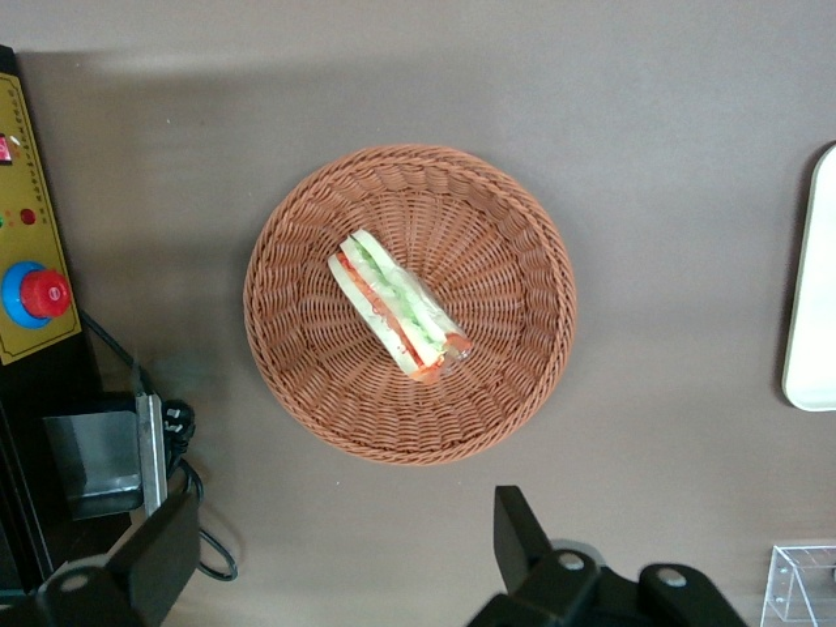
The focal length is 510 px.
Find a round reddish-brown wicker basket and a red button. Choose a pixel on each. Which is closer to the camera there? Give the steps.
Round reddish-brown wicker basket: pixel (508, 392), depth: about 48.2 cm
Red button: pixel (41, 294), depth: about 42.9 cm
Comparison: 42.9 < 48.2
Closer: red button
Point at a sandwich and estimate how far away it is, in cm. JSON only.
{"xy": [396, 303], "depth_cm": 40.6}
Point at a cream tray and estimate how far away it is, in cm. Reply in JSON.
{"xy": [813, 314], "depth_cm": 49.1}
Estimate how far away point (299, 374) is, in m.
0.486
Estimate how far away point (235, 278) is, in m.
0.498
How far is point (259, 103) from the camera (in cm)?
45.7
